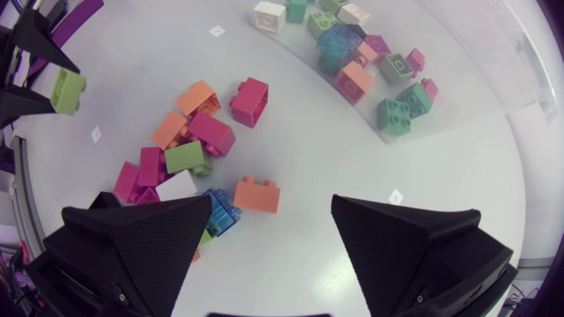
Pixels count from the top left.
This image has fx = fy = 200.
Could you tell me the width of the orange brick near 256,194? Approx. 2.0 cm.
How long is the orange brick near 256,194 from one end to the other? Approx. 3.1 cm.
